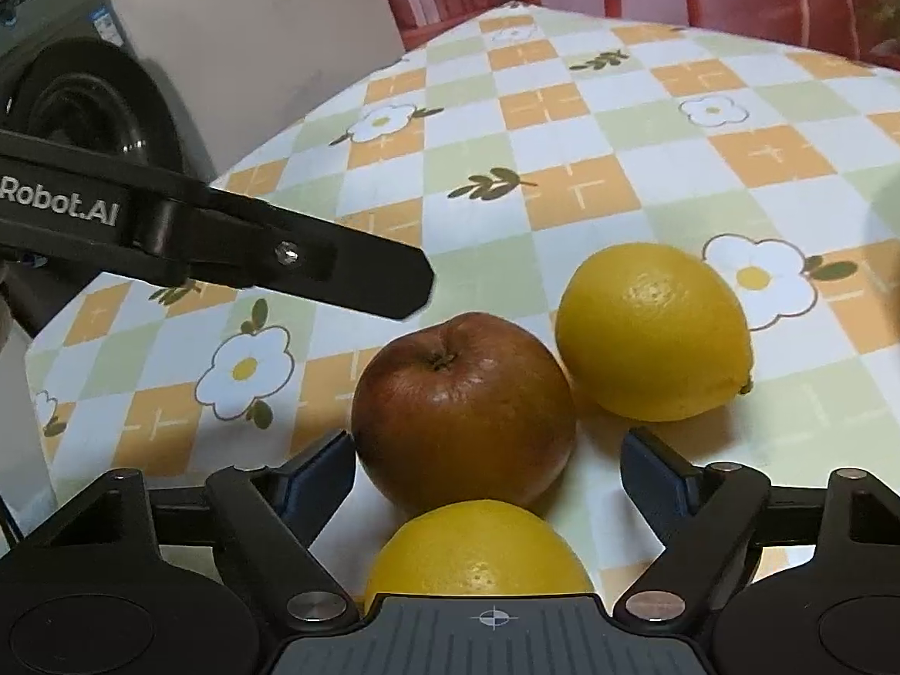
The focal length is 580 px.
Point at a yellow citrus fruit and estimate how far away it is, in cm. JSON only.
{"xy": [657, 330], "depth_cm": 15.4}
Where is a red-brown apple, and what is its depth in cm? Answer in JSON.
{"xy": [463, 403], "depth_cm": 14.6}
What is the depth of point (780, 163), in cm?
26.7
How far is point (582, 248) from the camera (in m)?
0.256
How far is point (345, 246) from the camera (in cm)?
12.1
